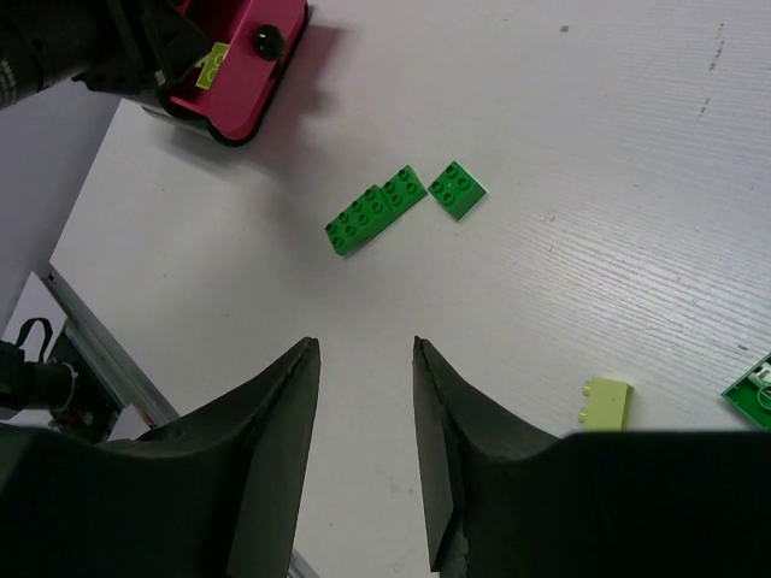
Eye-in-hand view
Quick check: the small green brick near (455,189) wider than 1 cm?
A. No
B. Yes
B.

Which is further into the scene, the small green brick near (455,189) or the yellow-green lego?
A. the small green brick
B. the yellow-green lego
A.

